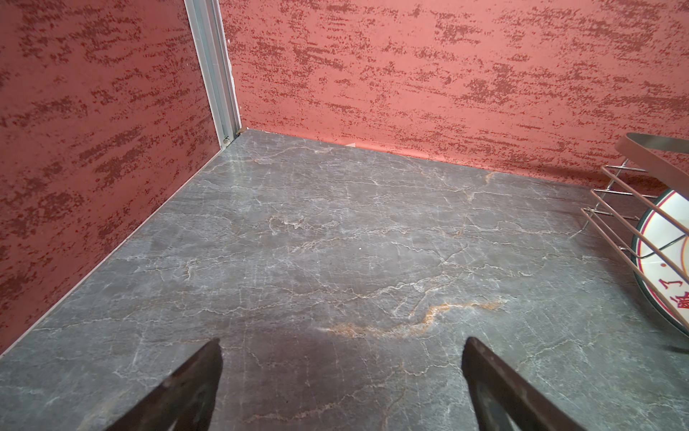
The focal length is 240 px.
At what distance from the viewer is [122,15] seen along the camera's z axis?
10.26 inches

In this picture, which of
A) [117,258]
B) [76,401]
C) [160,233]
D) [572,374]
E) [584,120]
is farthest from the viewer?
[584,120]

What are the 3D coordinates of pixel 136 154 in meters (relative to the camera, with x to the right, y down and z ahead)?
(-0.256, -0.070, 0.302)

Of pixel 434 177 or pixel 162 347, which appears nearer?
pixel 162 347

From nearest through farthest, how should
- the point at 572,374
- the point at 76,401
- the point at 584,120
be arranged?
the point at 76,401 < the point at 572,374 < the point at 584,120

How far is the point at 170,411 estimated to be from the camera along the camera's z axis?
68 millimetres

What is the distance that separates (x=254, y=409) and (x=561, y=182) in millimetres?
508

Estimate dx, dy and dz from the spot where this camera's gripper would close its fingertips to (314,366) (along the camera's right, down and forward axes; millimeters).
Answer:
(-19, 52, 81)

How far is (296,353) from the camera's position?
7.12 inches

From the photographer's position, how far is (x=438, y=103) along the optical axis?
387mm

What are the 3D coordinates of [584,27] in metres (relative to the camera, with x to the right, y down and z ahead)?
(0.305, -0.219, 0.303)

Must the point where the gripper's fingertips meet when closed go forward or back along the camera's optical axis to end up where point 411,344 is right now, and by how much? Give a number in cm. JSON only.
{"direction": "forward", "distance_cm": 9.9}

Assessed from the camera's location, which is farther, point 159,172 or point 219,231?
point 159,172

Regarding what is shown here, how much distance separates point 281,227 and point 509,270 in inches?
9.95

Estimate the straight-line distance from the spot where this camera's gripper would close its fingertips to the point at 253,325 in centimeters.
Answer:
12.5

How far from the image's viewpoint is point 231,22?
0.368m

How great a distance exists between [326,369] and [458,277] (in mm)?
155

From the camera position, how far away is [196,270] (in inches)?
8.90

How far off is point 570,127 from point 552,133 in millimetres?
22

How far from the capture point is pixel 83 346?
6.95 inches

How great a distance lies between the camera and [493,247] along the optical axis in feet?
0.924

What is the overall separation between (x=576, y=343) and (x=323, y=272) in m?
0.230

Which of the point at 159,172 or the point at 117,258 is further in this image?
the point at 159,172

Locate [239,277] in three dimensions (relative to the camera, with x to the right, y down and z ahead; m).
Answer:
(-0.095, 0.054, 0.225)

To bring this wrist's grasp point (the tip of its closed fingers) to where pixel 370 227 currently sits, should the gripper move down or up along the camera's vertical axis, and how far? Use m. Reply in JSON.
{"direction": "up", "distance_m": 0.036}

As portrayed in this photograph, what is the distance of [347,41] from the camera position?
14.06 inches

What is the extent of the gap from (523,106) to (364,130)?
9.73 inches
